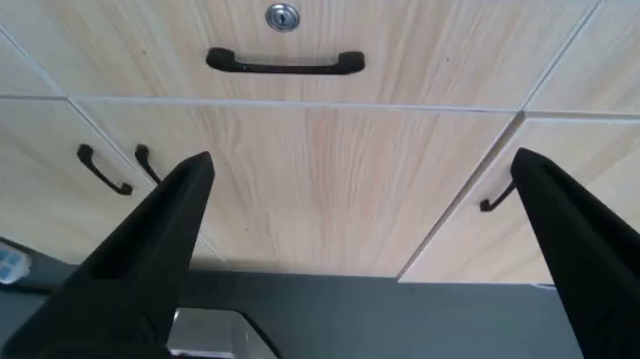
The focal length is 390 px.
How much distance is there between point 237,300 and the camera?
3.545 ft

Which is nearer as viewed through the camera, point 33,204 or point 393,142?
point 393,142

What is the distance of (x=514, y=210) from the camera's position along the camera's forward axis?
610 mm

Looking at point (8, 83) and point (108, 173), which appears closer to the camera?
point (8, 83)

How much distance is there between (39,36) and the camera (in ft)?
1.02

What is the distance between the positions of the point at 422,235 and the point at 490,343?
0.53 meters

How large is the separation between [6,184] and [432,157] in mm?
617

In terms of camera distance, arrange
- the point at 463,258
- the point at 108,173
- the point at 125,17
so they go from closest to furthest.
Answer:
the point at 125,17 < the point at 108,173 < the point at 463,258

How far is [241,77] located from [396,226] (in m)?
0.44

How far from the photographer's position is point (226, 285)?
109.7cm

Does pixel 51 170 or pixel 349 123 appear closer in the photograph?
pixel 349 123

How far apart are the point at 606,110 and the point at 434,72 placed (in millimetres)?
198

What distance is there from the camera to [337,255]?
89.7 centimetres

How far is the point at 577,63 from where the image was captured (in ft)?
1.06

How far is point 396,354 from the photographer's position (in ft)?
3.38

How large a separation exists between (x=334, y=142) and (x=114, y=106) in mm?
226

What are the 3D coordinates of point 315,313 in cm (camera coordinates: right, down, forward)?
(-1.2, 36.6, 106.8)

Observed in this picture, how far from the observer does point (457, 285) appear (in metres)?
1.11

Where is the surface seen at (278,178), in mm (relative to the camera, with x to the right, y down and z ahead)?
(-56, -1, 533)

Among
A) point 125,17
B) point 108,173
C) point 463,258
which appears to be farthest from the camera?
point 463,258

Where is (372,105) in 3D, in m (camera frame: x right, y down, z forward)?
(0.051, -0.073, 0.381)

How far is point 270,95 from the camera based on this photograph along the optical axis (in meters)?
0.37

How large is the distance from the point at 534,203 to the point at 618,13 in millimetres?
268
